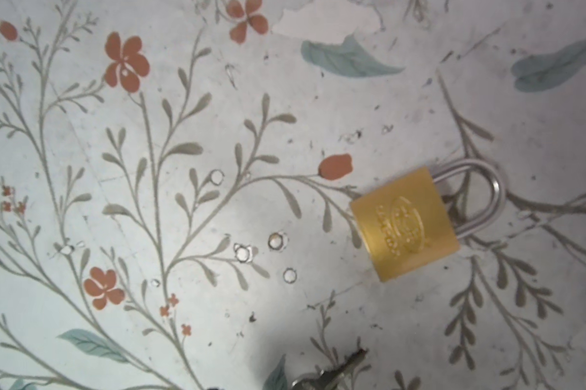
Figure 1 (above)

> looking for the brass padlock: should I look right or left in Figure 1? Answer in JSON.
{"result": "right"}
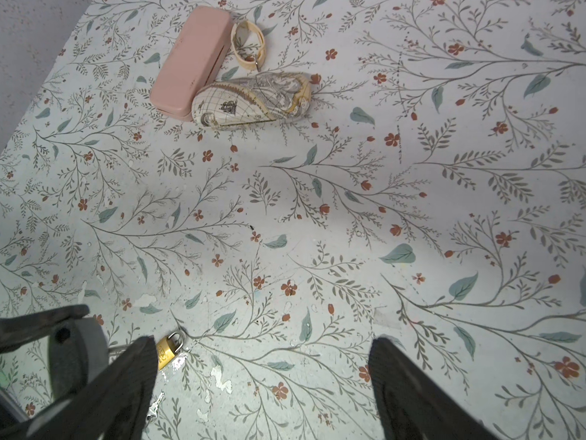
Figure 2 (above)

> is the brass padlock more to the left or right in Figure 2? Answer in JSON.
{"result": "left"}
